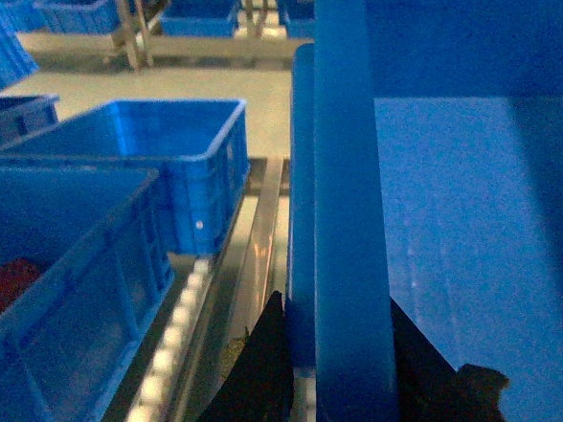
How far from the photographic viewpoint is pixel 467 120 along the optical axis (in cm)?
28.3

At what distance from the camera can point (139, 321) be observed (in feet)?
1.51

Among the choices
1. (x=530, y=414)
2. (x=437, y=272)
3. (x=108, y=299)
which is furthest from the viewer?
(x=108, y=299)

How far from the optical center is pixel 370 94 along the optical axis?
0.317 feet

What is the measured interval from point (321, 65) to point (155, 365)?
16.67 inches

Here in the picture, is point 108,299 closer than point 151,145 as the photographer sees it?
Yes

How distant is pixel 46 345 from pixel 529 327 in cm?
33.6

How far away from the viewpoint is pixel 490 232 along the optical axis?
0.24 metres

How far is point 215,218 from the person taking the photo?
0.60 m

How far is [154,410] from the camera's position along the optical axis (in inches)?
15.27

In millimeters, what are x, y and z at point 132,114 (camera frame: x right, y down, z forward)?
(-338, -221, 904)

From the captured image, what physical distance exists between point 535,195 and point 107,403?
1.376 ft

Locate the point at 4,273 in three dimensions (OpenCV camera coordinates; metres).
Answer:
(-0.370, 0.084, 0.531)

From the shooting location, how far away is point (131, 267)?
0.44 metres

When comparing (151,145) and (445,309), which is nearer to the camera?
(445,309)

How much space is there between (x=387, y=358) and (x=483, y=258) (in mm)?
202

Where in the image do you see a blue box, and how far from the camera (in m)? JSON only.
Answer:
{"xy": [181, 163], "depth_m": 0.530}

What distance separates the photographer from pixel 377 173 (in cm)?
8.5
